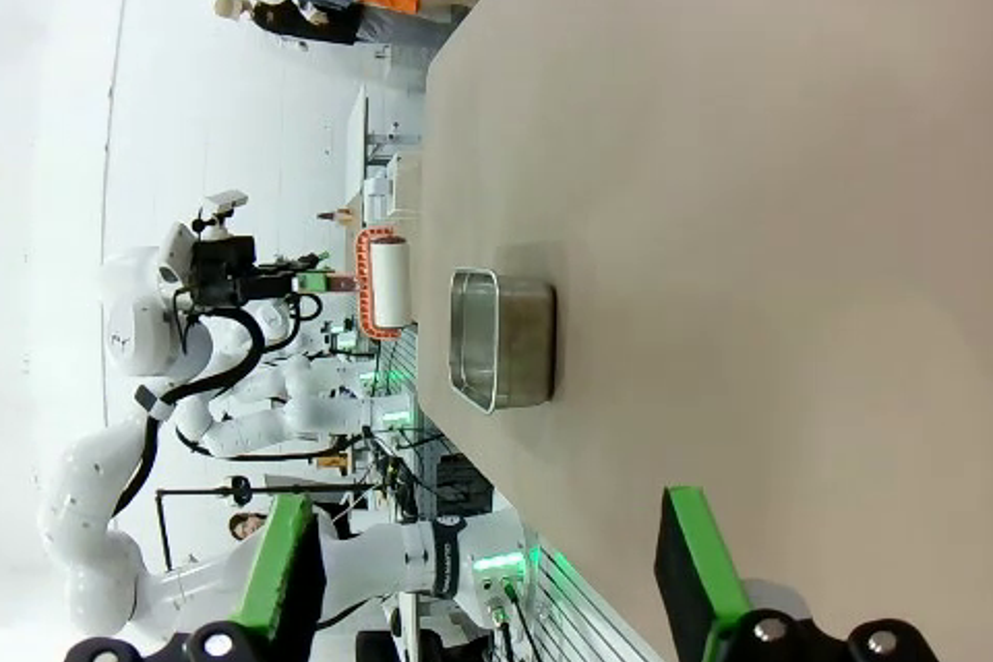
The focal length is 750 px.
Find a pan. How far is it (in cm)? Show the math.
Pixel: (501, 336)
Opposite edges: (503, 276), (503, 408)
Size in the image = 408 - 276 = 132 px
Physical size ~ 11.1 cm
Distance = focal length * physical size / size in the image = 750 * 11.1 / 132 = 63.1 cm
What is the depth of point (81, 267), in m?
3.786
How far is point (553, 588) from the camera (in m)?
1.048
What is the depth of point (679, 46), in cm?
44.2
